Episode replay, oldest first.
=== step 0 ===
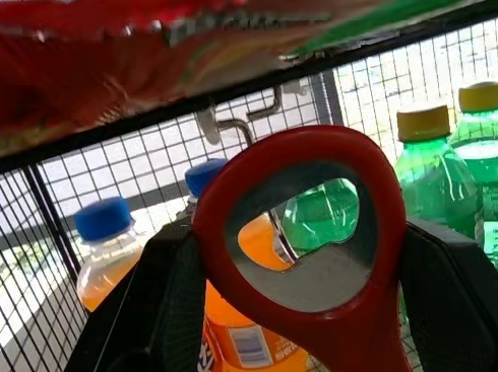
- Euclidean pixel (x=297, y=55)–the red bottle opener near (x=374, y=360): 2.9 in
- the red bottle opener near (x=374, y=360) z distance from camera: 3.8 in
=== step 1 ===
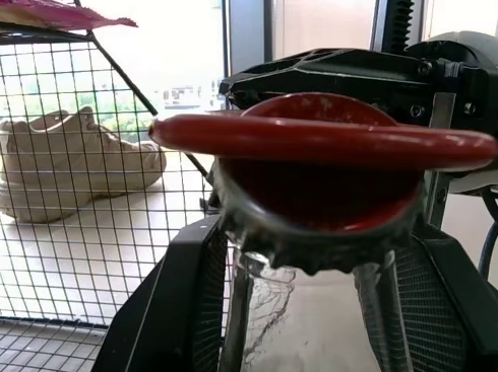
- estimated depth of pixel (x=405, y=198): 2.4 in
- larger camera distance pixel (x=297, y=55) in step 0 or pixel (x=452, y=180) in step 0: Pixel (x=452, y=180) in step 0
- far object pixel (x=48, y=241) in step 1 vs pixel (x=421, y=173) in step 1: Pixel (x=48, y=241) in step 1
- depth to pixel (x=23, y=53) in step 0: 2.5 in
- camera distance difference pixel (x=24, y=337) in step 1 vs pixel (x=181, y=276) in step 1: 8.9 in
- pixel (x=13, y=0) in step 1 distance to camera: 7.6 in
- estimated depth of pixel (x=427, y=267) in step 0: 3.0 in
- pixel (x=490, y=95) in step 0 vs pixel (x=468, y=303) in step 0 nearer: Pixel (x=468, y=303) in step 0
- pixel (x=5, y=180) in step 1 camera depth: 19.7 in
